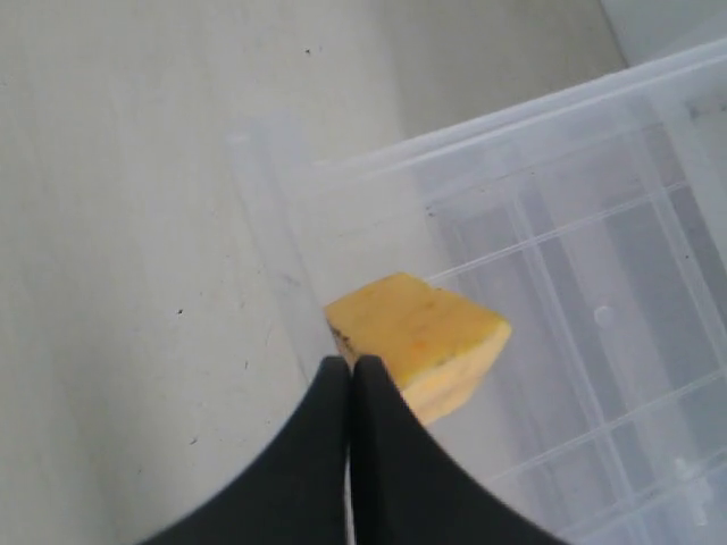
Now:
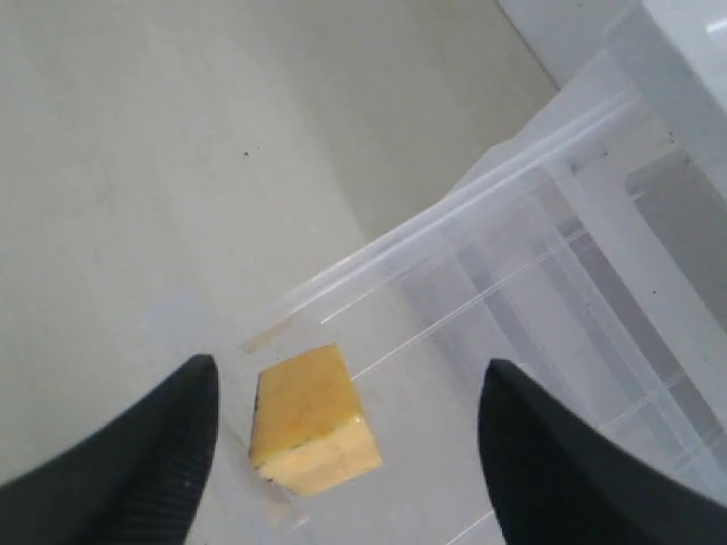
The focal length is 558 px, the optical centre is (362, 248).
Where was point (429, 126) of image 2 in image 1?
[498, 73]
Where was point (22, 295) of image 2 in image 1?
[46, 136]
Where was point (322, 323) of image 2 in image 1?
[356, 243]
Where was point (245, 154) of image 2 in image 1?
[307, 52]
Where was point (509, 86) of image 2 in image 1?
[582, 55]
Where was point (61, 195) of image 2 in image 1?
[107, 42]
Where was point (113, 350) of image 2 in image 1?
[135, 217]
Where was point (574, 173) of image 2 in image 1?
[692, 117]
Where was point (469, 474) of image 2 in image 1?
[480, 429]
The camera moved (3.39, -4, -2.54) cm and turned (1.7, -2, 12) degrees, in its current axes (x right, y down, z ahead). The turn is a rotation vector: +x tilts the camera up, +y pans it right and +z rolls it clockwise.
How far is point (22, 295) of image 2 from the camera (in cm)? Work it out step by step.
In image 1: (46, 136)
Lens distortion: small
Without the rotation = (46, 136) rotated by (-1.7, 2, -12) degrees = (58, 219)
Parallax in y = 219 - 295 = -76 px
Pixels from centre = 219 - 248 = -29 px
Depth = (focal length · move down - pixels from centre · move ahead) / parallax = (558 · (-4) - (-29) · (-2.54)) / (-76) = (-2232 - 73.66) / (-76) = -2305.66 / (-76) = 30.3 cm
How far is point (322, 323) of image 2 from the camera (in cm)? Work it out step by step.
In image 1: (356, 243)
Lens distortion: small
Without the rotation = (356, 243) rotated by (-1.7, 2, -12) degrees = (376, 259)
Parallax in y = 259 - 323 = -64 px
Pixels from centre = 259 - 248 = 11 px
Depth = (focal length · move down - pixels from centre · move ahead) / parallax = (558 · (-4) - 11 · (-2.54)) / (-64) = (-2232 - (-27.94)) / (-64) = -2204.06 / (-64) = 34.4 cm
